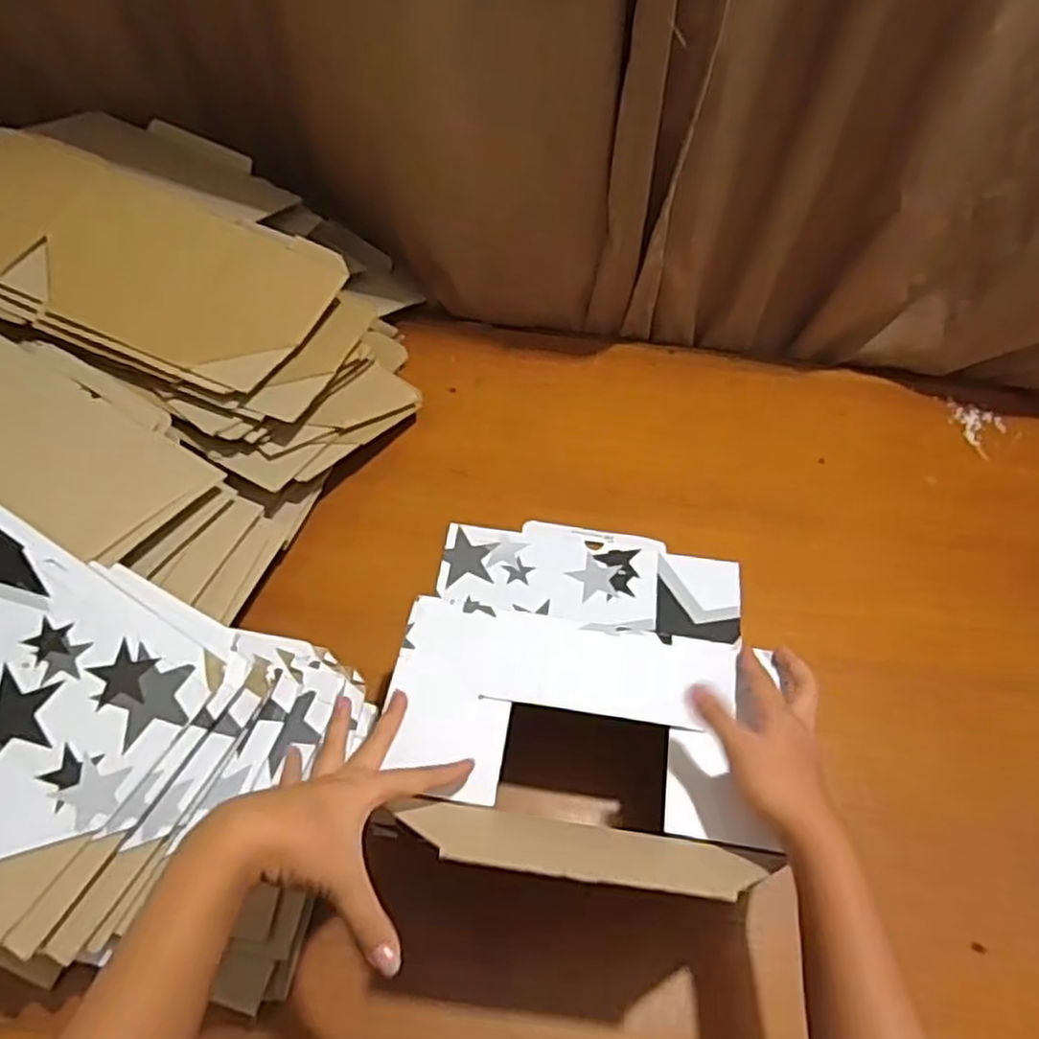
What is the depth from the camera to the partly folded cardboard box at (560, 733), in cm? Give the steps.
Edges: (389, 690), (734, 690)
True span across the view ≈ 27.1 cm
Span in the image = 734 - 389 = 345 px
Focal length ≈ 760 px
Distance from the camera = focal length · true span / span in the image = 760 · 27.1 / 345 = 59.7 cm
